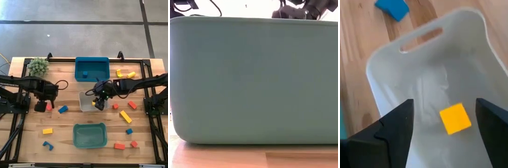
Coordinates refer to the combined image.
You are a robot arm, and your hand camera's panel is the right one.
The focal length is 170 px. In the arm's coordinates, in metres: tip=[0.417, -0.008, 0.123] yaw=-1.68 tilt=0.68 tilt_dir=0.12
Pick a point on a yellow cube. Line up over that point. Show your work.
Yellow cube: pixel (455, 118)
Going straight down, the gripper lands at: (453, 115)
Error right in the picture ≈ 0.002 m
Error up in the picture ≈ -0.004 m
Picture right, in the arm's axes = (cos(yaw), sin(yaw)) = (cos(-1.68), sin(-1.68)) = (-0.109, -0.994)
Picture up, in the arm's axes = (-sin(yaw), cos(yaw)) = (0.994, -0.109)
Move = error right * picture right + error up * picture up = 0.002 * (-0.109, -0.994) + (-0.004) * (0.994, -0.109) = (-0.004, -0.002) m
Goal = tip + move = (0.417, -0.008) + (-0.004, -0.002) = (0.413, -0.010) m
Distance to move = sqrt((-0.004)^2 + (-0.002)^2) = 0.004 m
Lined up already (within 0.02 m)? 0.004 < 0.02, so yes
